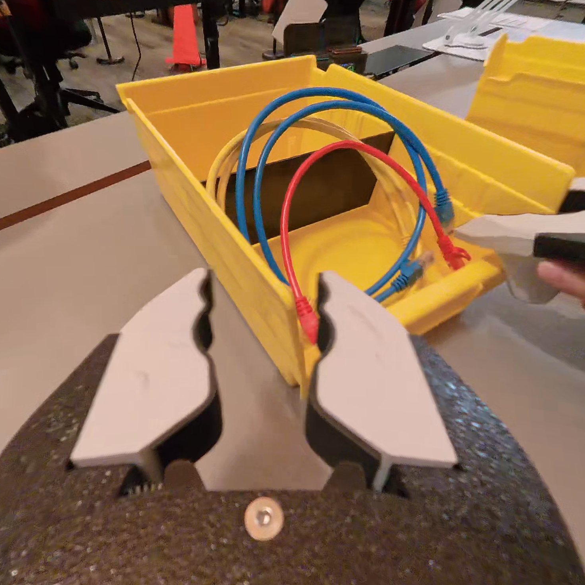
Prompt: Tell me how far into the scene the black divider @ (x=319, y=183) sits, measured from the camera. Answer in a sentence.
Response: Relative to the camera, the black divider @ (x=319, y=183) sits at a depth of 29.0 centimetres.

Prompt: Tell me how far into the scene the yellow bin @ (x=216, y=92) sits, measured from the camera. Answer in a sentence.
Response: Relative to the camera, the yellow bin @ (x=216, y=92) sits at a depth of 31.8 centimetres.

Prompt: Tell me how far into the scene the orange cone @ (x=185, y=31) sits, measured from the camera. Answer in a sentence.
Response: Relative to the camera, the orange cone @ (x=185, y=31) sits at a depth of 267.1 centimetres.

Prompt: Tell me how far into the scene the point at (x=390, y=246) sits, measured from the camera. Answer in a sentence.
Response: Relative to the camera, the point at (x=390, y=246) sits at a depth of 31.0 centimetres.

